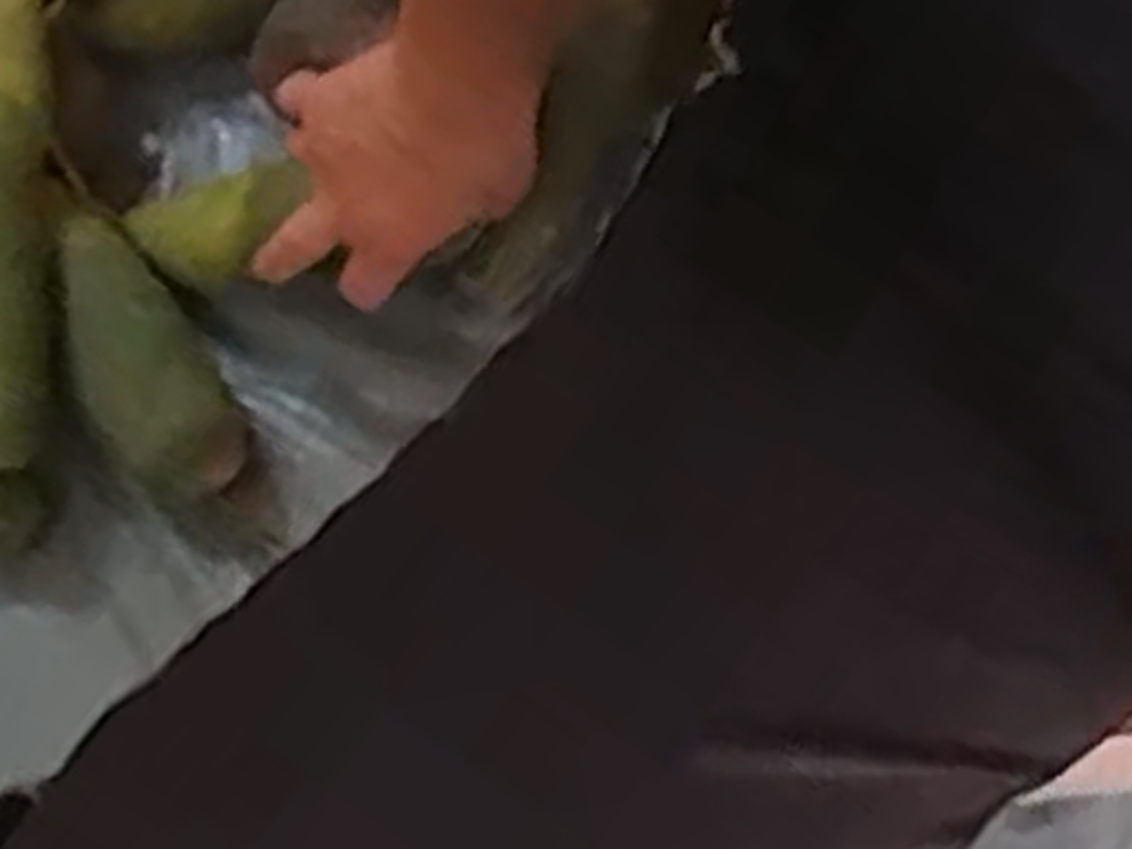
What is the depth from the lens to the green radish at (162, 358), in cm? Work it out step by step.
Opposite edges: (61, 222), (221, 494)
Physical size parallel to the image plane: about 13.5 cm
Size in pixels = sqrt((221 - 61)^2 + (494 - 222)^2) = 316 px
Focal length: about 1700 px
Distance from the camera = focal length * physical size / size in pixels = 1700 * 13.5 / 316 = 72.6 cm
